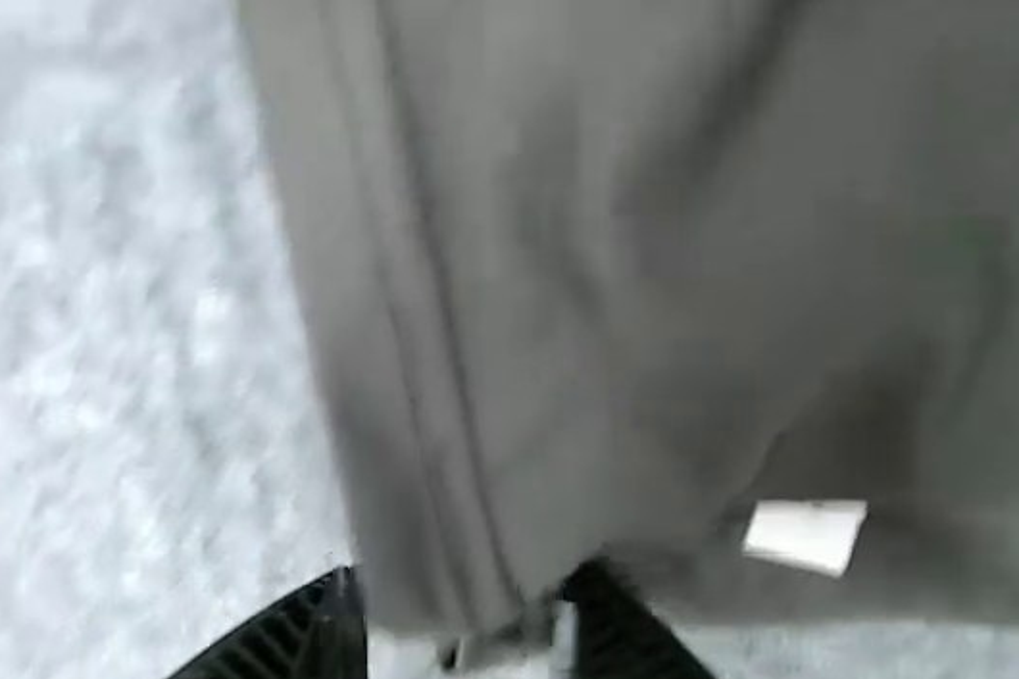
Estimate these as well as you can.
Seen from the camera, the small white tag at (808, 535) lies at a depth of 12.9 cm.
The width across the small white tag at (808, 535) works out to 1.0 cm.
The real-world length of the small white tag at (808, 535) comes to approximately 1.5 cm.
